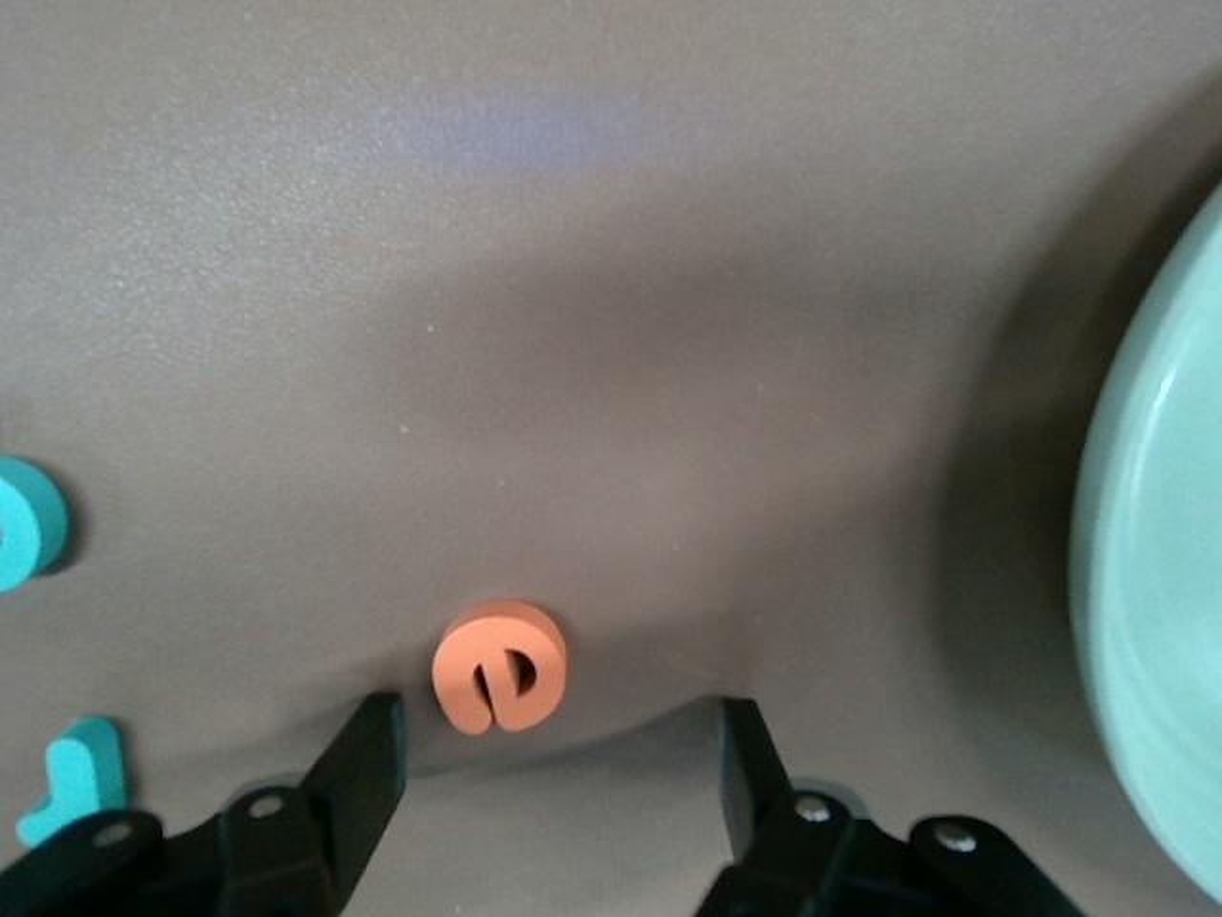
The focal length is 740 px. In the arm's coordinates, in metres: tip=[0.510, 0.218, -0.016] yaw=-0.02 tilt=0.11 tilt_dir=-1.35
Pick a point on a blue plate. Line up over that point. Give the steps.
Blue plate: at (1169, 736)
Where the gripper would land: (567, 730)
Offset right in the image ≈ 0.117 m
Offset up in the image ≈ 0.009 m
Image right, in the arm's axes = (cos(yaw), sin(yaw)) = (cos(-0.02), sin(-0.02)) = (1.000, -0.020)
Image up, in the arm's axes = (-sin(yaw), cos(yaw)) = (0.020, 1.000)
Move = offset right × image right + offset up × image up = 0.117 × (1.000, -0.020) + 0.009 × (0.020, 1.000) = (0.117, 0.007) m
New position = tip + move = (0.510, 0.218) + (0.117, 0.007) = (0.627, 0.225) m
Length of the move = √(0.117² + 0.007²) = 0.117 m
Lined up before moving (within 0.02 m)? 0.117 ≥ 0.02, so no
